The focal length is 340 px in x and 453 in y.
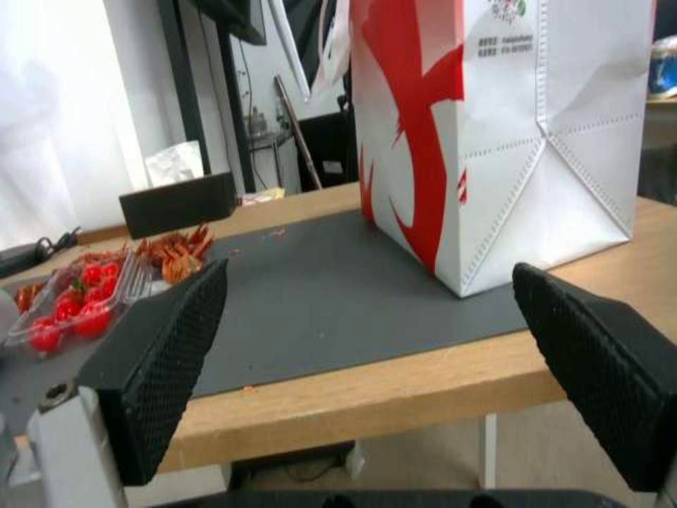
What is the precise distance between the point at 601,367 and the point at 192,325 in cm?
10.5

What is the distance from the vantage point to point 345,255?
441mm

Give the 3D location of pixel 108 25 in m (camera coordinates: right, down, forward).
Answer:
(-0.526, -0.388, 0.769)

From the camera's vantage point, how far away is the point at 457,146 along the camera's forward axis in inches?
10.69

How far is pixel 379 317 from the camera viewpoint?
0.30 m

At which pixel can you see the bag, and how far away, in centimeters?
[493, 141], 27.8 centimeters

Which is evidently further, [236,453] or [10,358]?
[10,358]

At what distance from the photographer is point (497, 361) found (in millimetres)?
222

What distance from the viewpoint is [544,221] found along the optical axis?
301mm

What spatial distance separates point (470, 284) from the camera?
297 millimetres

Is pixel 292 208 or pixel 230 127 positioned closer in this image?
pixel 292 208

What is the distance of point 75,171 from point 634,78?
1046mm

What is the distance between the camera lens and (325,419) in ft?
0.71

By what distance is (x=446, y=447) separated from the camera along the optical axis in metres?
1.17

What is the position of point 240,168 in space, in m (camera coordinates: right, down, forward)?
(-0.434, -0.280, 1.502)

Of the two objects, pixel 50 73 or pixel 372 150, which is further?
pixel 50 73

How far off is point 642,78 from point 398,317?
0.27 meters

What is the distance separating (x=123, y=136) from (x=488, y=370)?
0.89 m
